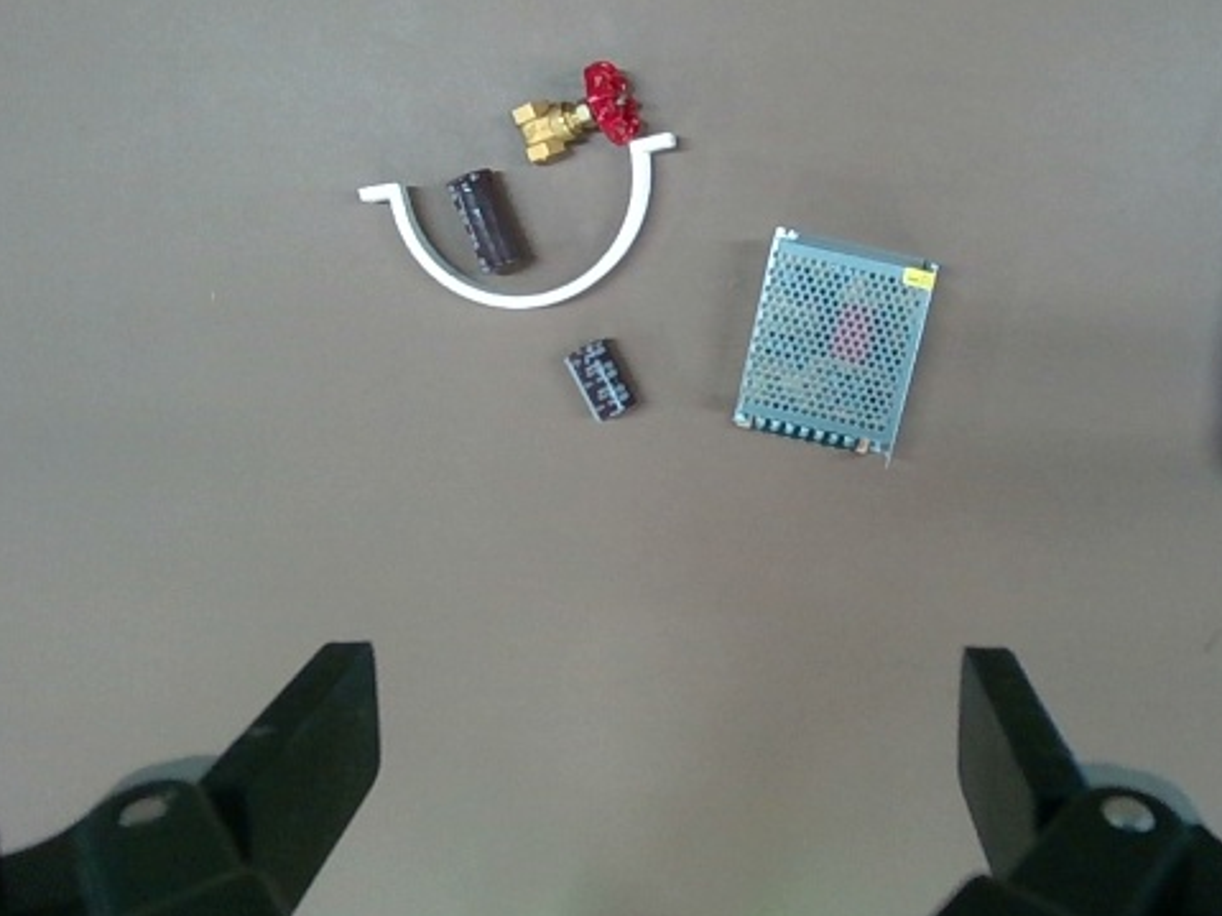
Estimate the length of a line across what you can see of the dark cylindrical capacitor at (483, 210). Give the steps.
True size: about 6.4 cm
Edge pixels: (469, 175), (508, 272)
Size in the image = sqrt((508 - 469)^2 + (272 - 175)^2) = 105 px
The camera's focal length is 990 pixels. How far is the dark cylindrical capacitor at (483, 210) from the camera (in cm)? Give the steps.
Depth = focal length * true size / size in the image = 990 * 6.4 / 105 = 60.3 cm
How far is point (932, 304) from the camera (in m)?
0.637
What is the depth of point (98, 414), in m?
0.660
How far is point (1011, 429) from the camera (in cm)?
64.7
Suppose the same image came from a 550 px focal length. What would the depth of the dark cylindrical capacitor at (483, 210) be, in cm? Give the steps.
Depth = focal length * true size / size in the image = 550 * 6.4 / 105 = 33.5 cm
